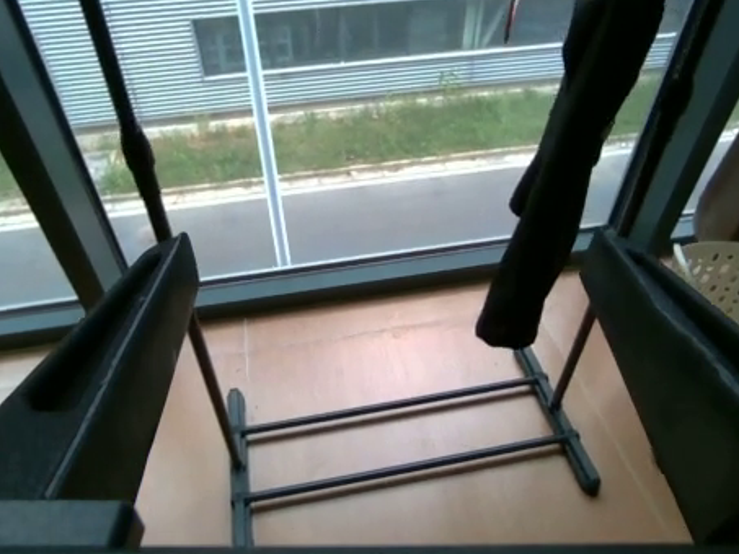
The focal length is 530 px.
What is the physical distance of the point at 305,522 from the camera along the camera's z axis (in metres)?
1.075

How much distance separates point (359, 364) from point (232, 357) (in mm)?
327

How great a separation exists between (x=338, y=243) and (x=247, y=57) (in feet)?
1.910

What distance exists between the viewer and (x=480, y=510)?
1103 millimetres

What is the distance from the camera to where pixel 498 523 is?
1085 mm

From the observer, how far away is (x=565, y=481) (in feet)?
3.780

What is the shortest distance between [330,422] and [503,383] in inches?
16.57

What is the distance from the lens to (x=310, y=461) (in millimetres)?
1167

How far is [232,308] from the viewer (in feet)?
4.746

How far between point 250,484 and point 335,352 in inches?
15.39

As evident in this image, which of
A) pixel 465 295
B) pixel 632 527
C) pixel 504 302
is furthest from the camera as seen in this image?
pixel 465 295

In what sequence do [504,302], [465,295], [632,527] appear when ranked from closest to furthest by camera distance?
1. [504,302]
2. [632,527]
3. [465,295]

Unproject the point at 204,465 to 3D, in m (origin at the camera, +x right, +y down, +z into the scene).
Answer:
(-0.362, 0.413, 1.158)

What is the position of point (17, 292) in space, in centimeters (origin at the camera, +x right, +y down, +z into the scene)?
(-94.3, 4.1, 138.7)

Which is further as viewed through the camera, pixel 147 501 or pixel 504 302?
pixel 147 501

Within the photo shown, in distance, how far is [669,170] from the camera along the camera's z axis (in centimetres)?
144.0

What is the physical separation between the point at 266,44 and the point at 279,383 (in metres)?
0.776

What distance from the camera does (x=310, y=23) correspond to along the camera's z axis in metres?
1.080

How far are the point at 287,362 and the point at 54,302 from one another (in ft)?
2.238

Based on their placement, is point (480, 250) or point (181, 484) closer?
point (181, 484)

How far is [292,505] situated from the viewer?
109.9 centimetres

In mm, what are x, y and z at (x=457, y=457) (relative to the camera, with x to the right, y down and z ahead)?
(190, 392, 1167)

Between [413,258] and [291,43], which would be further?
[413,258]
